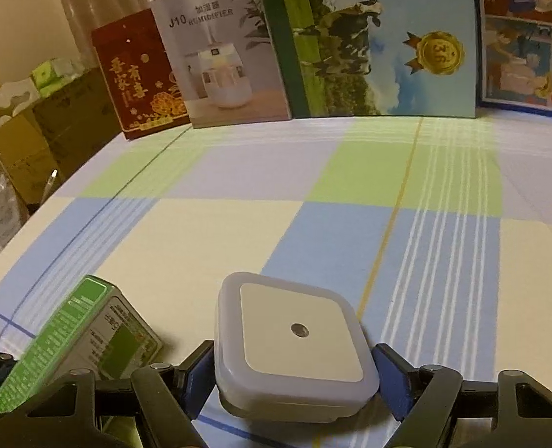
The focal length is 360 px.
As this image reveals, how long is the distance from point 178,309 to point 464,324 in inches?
6.74

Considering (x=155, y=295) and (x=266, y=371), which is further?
(x=155, y=295)

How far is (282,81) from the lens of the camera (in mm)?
376

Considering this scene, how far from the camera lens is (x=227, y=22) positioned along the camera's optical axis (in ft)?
1.130

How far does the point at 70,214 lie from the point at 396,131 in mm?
358

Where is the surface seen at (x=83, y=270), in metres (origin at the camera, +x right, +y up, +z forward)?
(-0.167, -0.037, 0.285)

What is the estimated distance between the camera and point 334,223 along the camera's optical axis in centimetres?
25.2

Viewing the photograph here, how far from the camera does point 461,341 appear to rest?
0.161 metres

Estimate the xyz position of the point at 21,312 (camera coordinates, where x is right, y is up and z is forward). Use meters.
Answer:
(-0.230, -0.072, 0.266)

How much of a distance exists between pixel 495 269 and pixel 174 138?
39.0 cm

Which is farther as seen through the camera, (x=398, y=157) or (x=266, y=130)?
(x=266, y=130)

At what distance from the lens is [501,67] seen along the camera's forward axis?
1.008 ft

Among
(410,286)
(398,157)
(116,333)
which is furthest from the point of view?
(398,157)

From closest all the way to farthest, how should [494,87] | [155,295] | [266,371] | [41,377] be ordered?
[266,371]
[41,377]
[155,295]
[494,87]

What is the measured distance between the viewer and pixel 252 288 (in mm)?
144

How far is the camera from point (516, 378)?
0.237 ft

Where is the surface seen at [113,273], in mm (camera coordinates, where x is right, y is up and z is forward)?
(-130, -37, 271)

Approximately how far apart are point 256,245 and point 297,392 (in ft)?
0.509

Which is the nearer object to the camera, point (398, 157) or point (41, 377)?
point (41, 377)

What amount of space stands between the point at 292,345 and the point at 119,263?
206 millimetres

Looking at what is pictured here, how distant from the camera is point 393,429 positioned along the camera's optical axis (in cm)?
13.8

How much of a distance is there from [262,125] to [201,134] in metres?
0.078

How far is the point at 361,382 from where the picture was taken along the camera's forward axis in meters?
0.114
